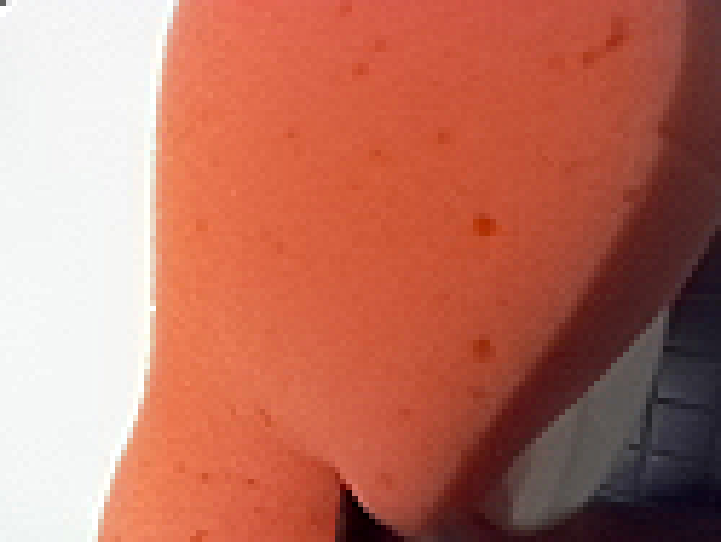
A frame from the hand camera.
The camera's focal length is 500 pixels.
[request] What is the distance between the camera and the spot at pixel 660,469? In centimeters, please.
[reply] Looks like 56.1 centimeters.
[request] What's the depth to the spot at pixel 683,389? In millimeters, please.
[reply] Roughly 560 millimeters.
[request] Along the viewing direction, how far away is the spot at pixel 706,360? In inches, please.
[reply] About 21.8 inches from the camera.
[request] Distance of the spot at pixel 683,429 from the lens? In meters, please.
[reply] Roughly 0.556 meters from the viewpoint.
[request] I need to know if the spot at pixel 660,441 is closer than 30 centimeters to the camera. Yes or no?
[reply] no
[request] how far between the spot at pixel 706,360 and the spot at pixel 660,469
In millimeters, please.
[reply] About 123 millimeters, straight-line.
